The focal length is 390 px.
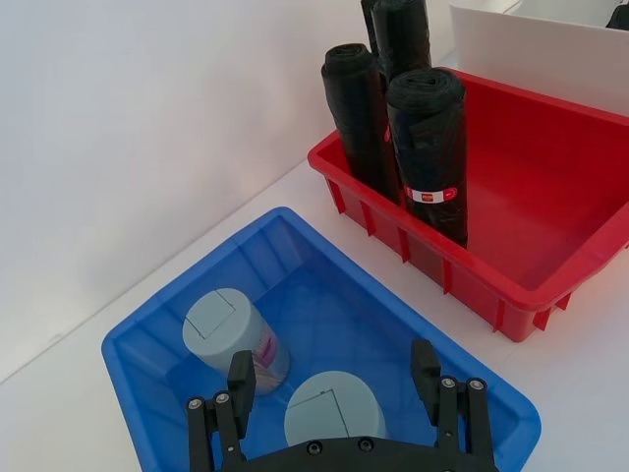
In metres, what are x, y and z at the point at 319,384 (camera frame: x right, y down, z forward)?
(0.002, 0.077, 0.192)

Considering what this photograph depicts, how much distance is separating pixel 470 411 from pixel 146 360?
0.241m

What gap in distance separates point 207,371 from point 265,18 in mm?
320

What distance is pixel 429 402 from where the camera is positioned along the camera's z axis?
5.95 inches

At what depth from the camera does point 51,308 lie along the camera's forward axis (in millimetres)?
360

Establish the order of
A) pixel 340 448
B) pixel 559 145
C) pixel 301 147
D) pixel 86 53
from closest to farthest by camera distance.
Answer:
1. pixel 340 448
2. pixel 86 53
3. pixel 559 145
4. pixel 301 147

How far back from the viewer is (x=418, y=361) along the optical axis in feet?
0.539

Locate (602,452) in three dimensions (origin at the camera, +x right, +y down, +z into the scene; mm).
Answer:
(160, 124, 214)

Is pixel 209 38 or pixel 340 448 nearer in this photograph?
pixel 340 448

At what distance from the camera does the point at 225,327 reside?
0.765 feet

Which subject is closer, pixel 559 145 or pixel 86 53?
pixel 86 53

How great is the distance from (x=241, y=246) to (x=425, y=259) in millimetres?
144

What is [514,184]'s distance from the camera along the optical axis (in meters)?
0.356

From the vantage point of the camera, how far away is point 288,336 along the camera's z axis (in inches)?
12.38

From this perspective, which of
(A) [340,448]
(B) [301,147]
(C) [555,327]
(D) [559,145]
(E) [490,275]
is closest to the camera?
(A) [340,448]

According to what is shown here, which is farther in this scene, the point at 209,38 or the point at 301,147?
the point at 301,147

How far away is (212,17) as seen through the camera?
0.335 m

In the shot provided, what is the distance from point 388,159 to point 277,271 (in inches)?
5.34

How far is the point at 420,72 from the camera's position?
0.708 ft

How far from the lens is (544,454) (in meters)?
0.220

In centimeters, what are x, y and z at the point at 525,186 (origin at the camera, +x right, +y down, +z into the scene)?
(19.1, -4.0, 35.1)
